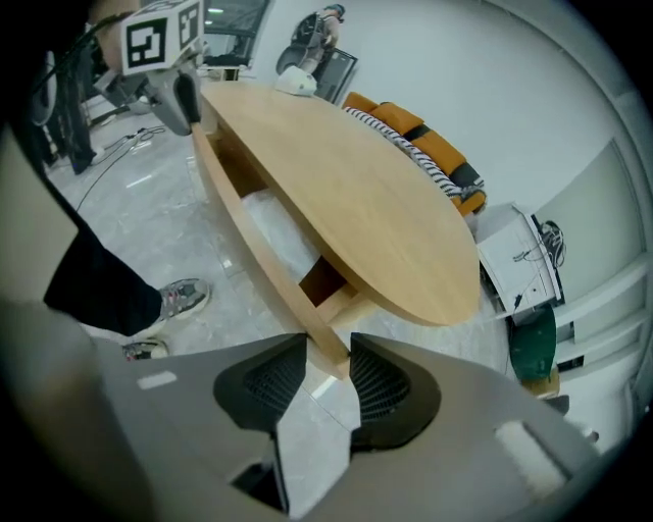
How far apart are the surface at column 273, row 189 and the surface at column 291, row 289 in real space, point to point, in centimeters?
9.0
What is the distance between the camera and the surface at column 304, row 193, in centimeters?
12.8
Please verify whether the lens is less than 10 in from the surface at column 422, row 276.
Yes.
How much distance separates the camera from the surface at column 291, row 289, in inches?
4.3
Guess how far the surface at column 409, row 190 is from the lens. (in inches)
9.6
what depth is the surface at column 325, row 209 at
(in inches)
5.0
